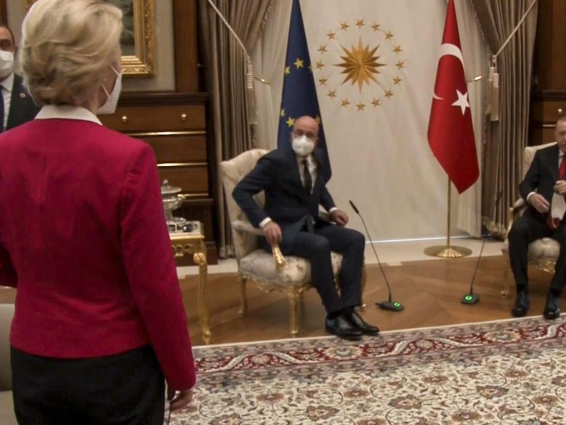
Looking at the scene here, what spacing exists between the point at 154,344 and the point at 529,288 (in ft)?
12.1

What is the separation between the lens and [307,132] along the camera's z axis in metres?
3.73

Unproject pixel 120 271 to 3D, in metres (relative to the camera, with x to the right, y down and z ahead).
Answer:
(-0.28, 0.10, 1.17)

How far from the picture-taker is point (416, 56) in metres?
5.64

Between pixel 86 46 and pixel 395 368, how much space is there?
93.5 inches

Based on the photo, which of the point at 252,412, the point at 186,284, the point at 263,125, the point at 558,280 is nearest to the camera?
the point at 252,412

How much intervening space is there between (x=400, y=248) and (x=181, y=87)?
218 cm

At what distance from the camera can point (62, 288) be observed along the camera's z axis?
45.5 inches

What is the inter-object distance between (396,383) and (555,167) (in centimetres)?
194

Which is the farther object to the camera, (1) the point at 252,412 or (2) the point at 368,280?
(2) the point at 368,280

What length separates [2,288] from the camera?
4.54 m

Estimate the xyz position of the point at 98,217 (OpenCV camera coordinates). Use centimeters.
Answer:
(-30, 1, 112)

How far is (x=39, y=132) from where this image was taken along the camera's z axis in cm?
114

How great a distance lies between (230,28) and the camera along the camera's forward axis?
200 inches

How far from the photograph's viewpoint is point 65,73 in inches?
43.2

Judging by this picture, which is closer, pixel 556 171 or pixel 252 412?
pixel 252 412

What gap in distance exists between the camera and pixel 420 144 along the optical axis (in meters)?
5.79

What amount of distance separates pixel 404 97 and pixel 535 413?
11.5 ft

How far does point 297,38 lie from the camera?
195 inches

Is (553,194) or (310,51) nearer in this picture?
(553,194)

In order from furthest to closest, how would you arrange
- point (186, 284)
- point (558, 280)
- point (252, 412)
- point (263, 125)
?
point (263, 125)
point (186, 284)
point (558, 280)
point (252, 412)

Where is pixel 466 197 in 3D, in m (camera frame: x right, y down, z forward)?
(1.57, -0.13, 5.80)

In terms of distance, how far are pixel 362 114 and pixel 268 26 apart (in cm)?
105
